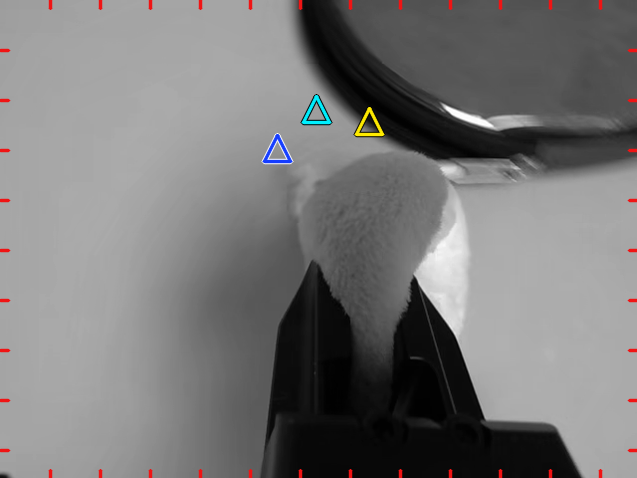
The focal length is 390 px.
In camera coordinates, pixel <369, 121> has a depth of 195 millimetres.
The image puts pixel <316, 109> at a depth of 200 millimetres.
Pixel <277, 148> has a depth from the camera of 195 millimetres.
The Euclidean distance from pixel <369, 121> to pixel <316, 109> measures 28 millimetres.
